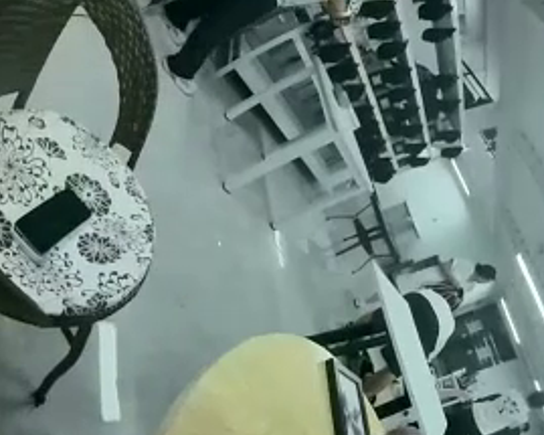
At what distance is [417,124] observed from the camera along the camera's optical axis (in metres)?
3.07

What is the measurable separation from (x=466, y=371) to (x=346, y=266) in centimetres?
259.2

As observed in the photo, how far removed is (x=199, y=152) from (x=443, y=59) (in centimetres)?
234.4

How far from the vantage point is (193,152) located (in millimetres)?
1873

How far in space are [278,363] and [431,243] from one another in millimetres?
4770

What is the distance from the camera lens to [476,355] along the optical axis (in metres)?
3.62

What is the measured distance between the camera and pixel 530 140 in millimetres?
3311

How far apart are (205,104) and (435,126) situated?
2.37 meters

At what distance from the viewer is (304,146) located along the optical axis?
1854mm

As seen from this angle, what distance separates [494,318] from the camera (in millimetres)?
3718

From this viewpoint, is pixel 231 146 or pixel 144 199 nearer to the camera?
pixel 144 199

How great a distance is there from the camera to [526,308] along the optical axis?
346.1 cm

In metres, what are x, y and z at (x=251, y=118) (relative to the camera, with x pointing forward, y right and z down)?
(2.893, -0.195, -0.843)

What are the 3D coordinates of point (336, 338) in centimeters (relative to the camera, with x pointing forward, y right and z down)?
(110.4, 22.5, 45.2)

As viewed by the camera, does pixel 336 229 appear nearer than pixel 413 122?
No

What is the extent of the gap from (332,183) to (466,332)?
3.07m

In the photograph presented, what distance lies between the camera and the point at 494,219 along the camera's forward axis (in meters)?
4.00

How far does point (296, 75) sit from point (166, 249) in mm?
1529

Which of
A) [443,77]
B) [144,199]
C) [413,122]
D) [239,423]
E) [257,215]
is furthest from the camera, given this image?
[413,122]

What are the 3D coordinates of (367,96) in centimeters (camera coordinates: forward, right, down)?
(281.0, 76.6, -112.7)

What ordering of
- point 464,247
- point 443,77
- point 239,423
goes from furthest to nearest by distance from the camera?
1. point 464,247
2. point 443,77
3. point 239,423

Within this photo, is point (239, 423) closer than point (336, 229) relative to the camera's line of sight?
Yes

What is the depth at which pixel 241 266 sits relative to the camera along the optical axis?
1.78 m
